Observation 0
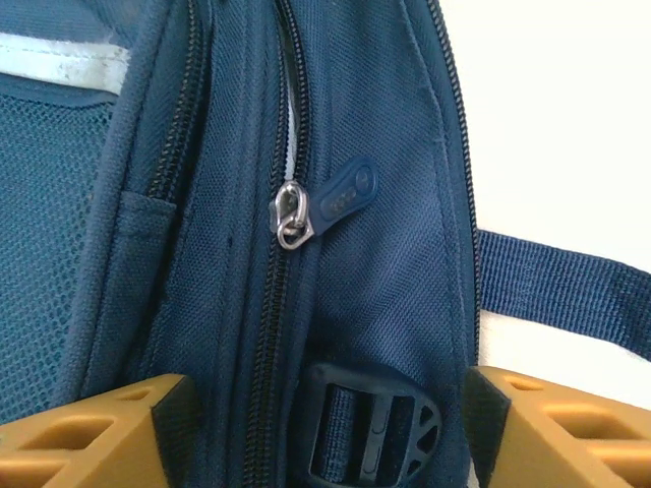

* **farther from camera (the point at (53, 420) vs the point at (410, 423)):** The point at (410, 423)
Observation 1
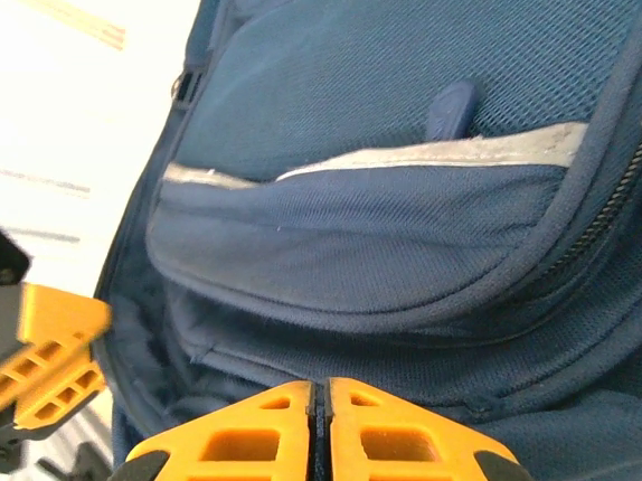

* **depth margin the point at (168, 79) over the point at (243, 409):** 403 mm
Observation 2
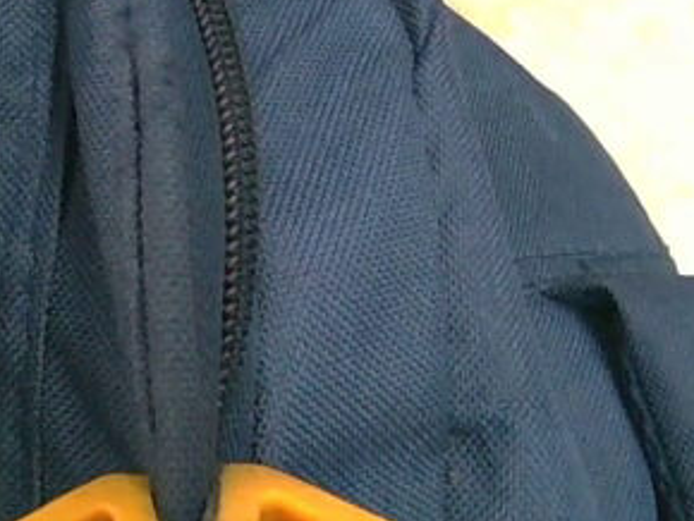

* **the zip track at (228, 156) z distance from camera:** 101 mm
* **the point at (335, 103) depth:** 125 mm
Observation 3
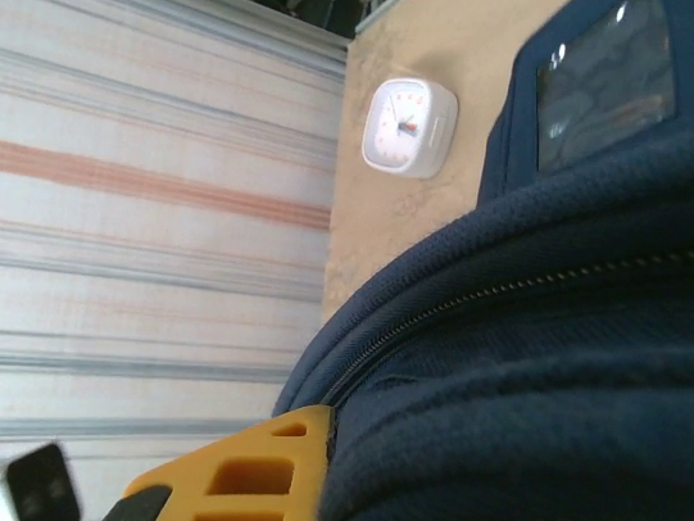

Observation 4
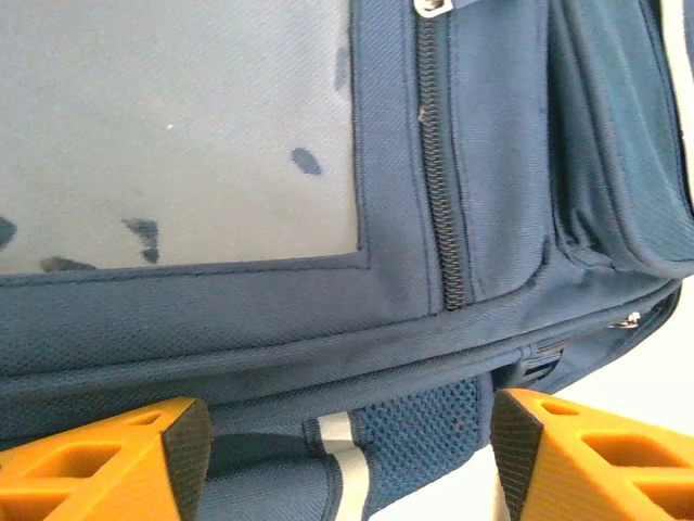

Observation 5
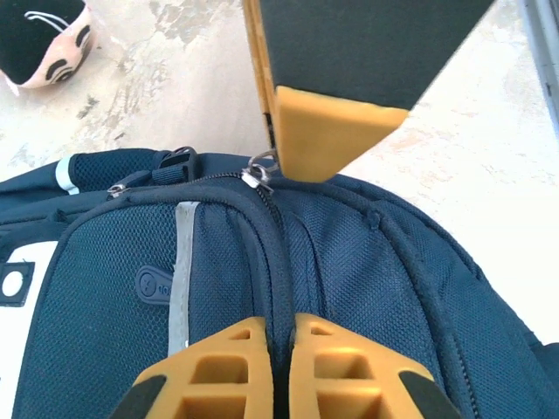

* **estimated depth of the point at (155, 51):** 400 mm
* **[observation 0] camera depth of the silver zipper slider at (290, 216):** 97 mm
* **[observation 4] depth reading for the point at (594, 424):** 72 mm
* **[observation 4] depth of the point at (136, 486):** 65 mm
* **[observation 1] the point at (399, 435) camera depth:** 71 mm
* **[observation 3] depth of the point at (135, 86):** 621 mm
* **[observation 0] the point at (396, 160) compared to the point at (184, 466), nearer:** The point at (184, 466)
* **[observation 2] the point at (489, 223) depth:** 128 mm
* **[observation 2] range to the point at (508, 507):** 118 mm
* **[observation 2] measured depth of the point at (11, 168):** 103 mm
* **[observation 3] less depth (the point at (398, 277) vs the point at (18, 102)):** The point at (398, 277)
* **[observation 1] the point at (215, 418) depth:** 73 mm
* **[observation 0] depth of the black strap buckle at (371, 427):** 105 mm
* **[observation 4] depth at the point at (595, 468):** 60 mm
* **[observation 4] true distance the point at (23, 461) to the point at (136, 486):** 19 mm
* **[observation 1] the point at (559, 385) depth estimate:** 105 mm
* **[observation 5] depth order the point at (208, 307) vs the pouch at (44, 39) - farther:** The pouch at (44, 39)
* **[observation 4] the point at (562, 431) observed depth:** 70 mm
